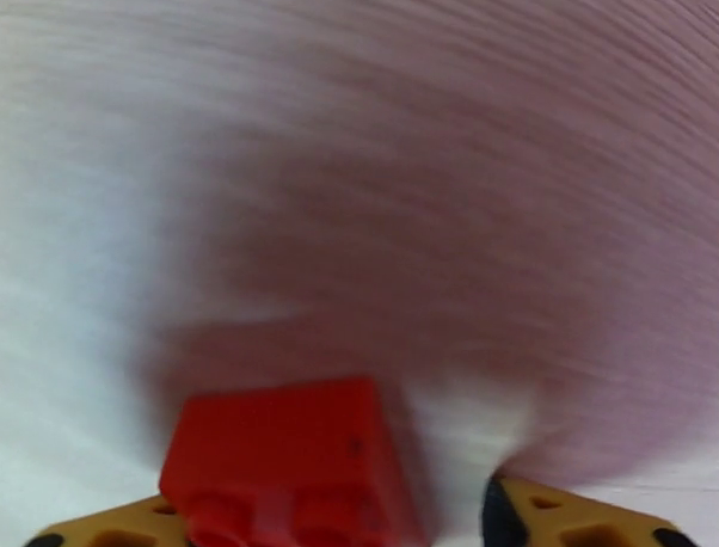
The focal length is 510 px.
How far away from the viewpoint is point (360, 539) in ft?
0.212

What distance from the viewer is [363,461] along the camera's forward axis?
6.2 centimetres

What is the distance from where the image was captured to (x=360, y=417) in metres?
0.069

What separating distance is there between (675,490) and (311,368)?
0.099 meters

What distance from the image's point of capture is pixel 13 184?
0.191 ft

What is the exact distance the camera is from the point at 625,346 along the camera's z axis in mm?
70

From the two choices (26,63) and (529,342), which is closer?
(26,63)

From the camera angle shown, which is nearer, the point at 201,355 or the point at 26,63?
the point at 26,63

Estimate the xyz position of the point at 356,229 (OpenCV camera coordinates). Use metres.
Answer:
(0.000, -0.005, 0.061)

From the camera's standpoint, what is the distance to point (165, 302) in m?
0.068

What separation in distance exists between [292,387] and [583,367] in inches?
1.80

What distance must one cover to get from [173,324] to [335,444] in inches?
1.14

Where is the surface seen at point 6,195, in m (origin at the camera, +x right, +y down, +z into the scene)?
(-0.052, -0.011, 0.059)

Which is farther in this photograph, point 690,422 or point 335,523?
point 690,422

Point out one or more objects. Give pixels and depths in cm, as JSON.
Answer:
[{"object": "small red studded plastic brick", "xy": [293, 455], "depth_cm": 6.5}]

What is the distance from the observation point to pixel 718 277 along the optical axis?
6.3 centimetres

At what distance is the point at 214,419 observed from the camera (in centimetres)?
7.3

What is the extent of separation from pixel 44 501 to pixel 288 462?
0.102 metres
